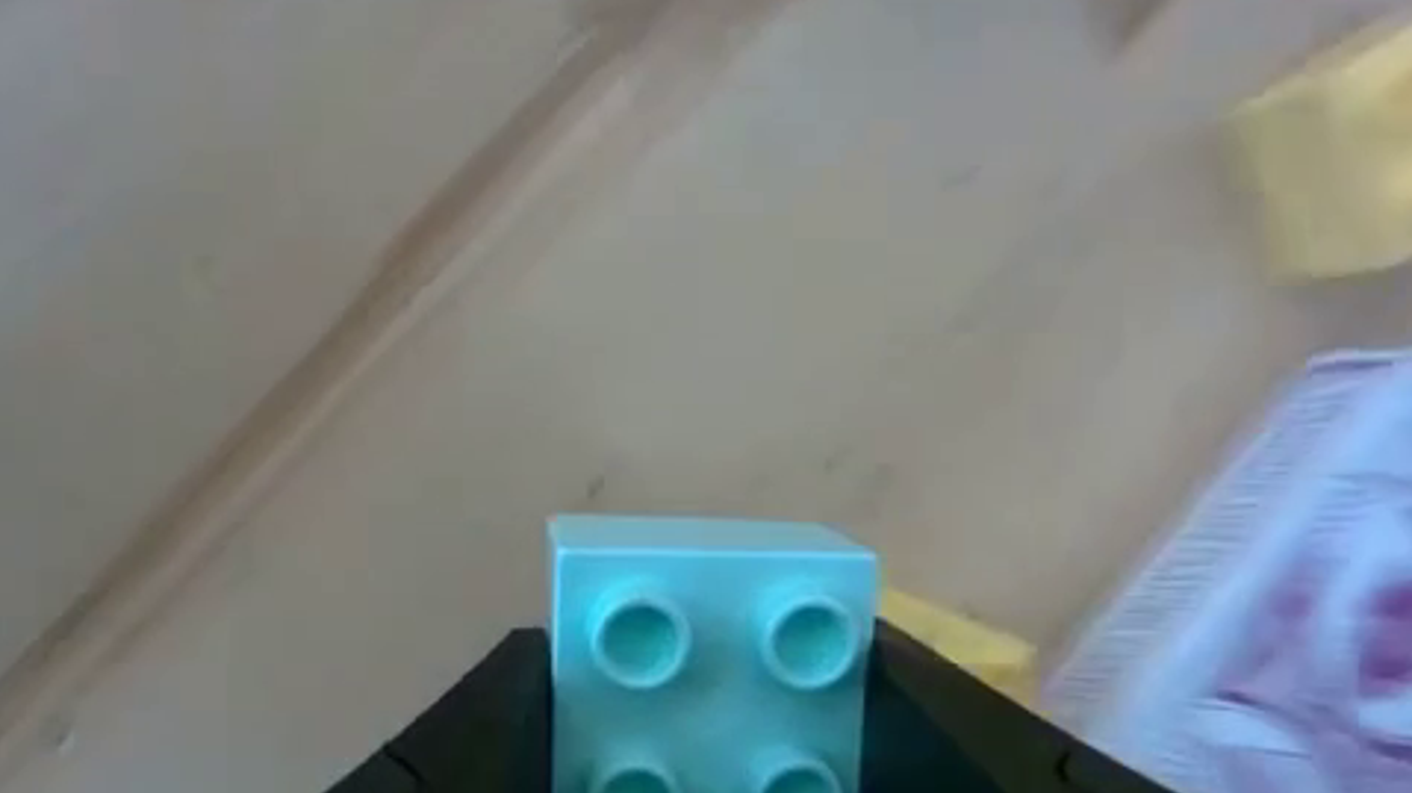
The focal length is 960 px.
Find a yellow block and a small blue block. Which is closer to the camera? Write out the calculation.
Yellow block: pixel (1386, 142), depth ≈ 14.2 cm
Small blue block: pixel (711, 608), depth ≈ 9.1 cm
Comparison: 9.1 < 14.2
Closer: small blue block
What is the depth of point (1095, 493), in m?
0.158
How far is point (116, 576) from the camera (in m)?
0.124
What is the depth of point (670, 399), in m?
0.139
